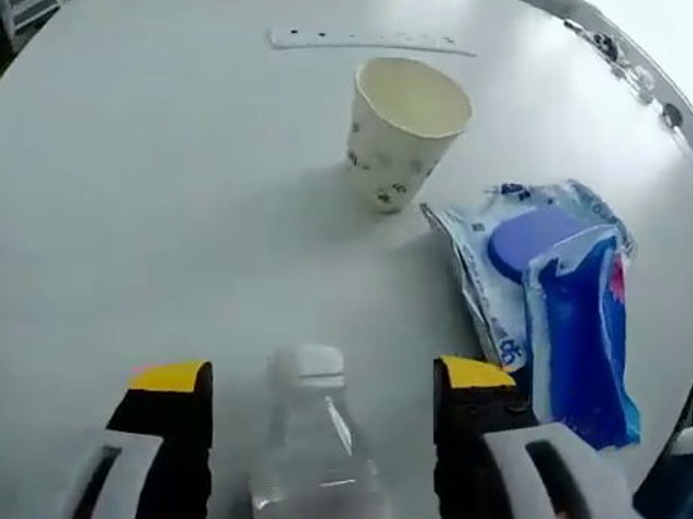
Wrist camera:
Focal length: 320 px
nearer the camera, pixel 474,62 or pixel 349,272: pixel 349,272
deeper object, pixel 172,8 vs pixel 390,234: pixel 172,8
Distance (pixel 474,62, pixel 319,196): 33 centimetres
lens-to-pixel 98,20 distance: 29 centimetres
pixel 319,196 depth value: 21 centimetres
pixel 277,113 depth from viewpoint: 23 centimetres
